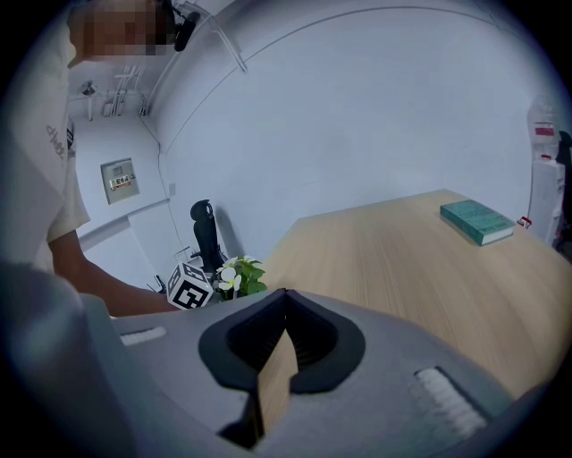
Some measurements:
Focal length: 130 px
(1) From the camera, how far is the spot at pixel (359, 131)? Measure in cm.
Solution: I'd say 63.7 centimetres.
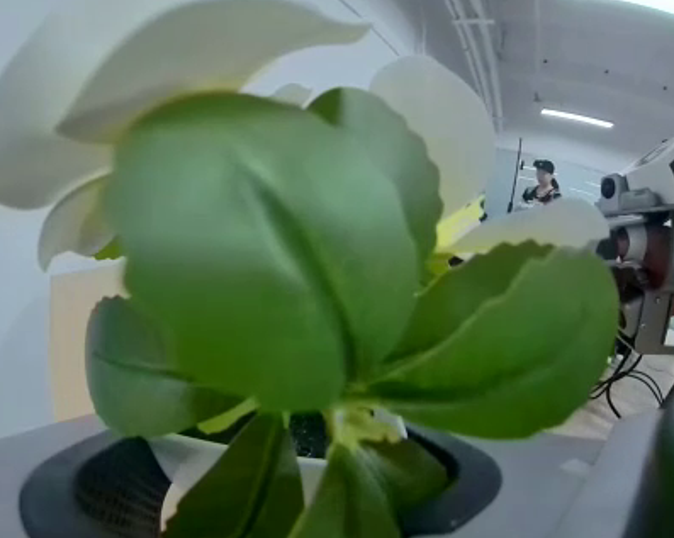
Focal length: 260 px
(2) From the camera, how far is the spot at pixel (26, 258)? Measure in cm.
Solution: I'd say 36.2 centimetres.
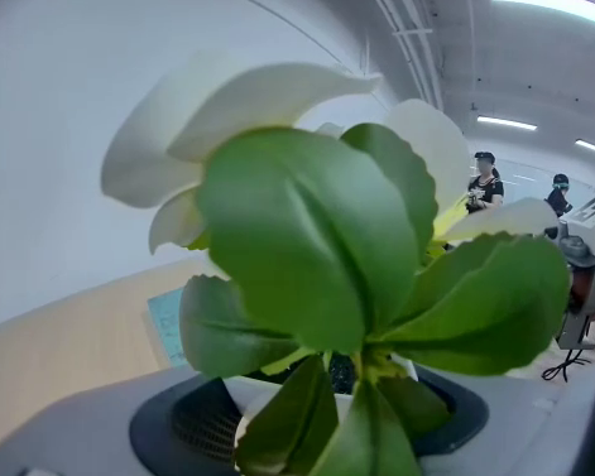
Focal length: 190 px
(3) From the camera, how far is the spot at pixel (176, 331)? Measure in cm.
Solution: I'd say 27.8 centimetres.
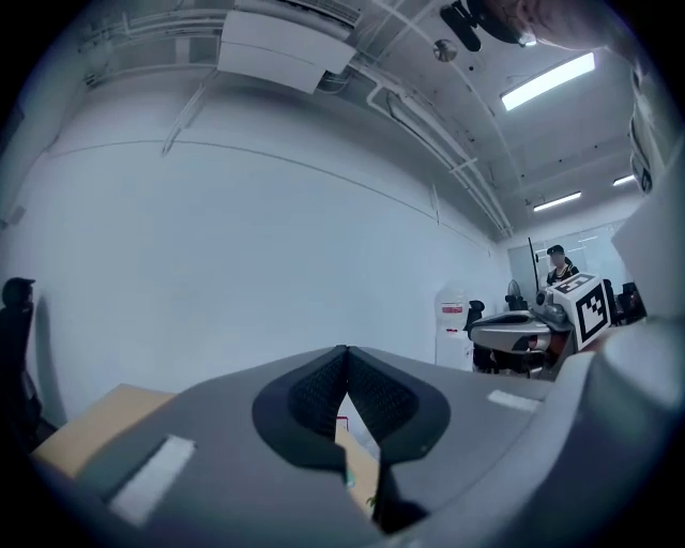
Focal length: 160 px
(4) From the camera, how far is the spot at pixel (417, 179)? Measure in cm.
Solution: I'd say 168.8 centimetres.
